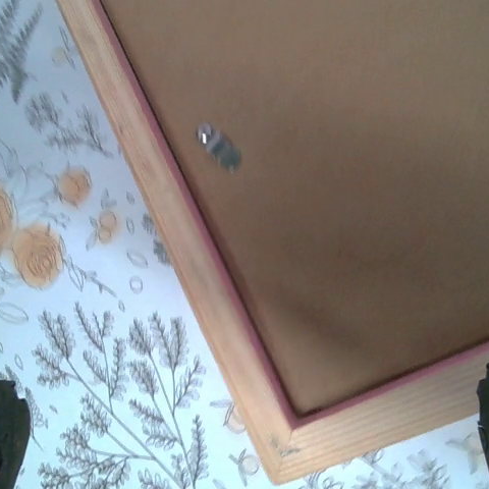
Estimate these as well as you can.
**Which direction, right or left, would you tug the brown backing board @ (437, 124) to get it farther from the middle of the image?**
right

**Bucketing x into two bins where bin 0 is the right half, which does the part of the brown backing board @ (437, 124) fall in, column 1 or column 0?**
column 0

